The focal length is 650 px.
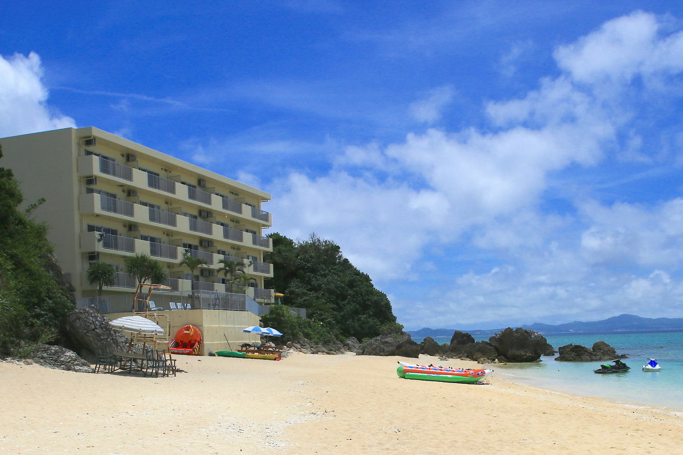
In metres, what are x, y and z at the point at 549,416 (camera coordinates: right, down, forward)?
(5.18, 4.68, 16.10)

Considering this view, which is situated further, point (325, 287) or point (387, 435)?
point (325, 287)

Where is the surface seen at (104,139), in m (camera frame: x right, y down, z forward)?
(-13.03, -4.90, 37.46)

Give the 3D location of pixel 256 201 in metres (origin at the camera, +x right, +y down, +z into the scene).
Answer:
(-7.16, -2.30, 56.75)

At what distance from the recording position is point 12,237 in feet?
83.5

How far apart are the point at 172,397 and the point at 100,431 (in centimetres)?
481

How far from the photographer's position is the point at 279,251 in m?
60.4

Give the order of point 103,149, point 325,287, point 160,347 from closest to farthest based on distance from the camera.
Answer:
point 160,347, point 103,149, point 325,287

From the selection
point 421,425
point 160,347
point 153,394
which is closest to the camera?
point 421,425

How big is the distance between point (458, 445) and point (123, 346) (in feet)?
52.8

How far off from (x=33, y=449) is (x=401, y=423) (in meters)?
7.04

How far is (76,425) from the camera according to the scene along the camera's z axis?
1259 cm

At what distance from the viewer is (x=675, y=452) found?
39.1 ft

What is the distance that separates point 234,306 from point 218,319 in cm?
255

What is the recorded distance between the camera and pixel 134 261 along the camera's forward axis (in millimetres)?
36550

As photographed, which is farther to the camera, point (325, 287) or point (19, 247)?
point (325, 287)

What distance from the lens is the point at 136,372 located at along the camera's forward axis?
73.9 feet

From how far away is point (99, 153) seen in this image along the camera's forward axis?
3776 centimetres

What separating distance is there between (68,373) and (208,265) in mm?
25765

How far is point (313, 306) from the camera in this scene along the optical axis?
180 ft

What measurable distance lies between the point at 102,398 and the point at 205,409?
9.02 ft

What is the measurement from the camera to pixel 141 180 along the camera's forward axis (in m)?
40.1
